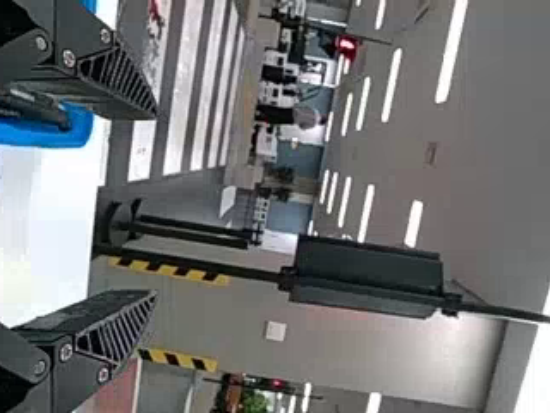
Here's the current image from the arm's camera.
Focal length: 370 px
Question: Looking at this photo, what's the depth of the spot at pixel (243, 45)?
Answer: I'd estimate 5.85 metres.

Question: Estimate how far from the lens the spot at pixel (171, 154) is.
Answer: 3.29 metres from the camera.

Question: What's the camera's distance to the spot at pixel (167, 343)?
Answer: It's roughly 2.43 metres from the lens.

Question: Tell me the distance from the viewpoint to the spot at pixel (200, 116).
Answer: Its depth is about 4.02 metres.

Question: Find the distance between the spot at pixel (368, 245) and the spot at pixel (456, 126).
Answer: The distance is about 2.45 metres.

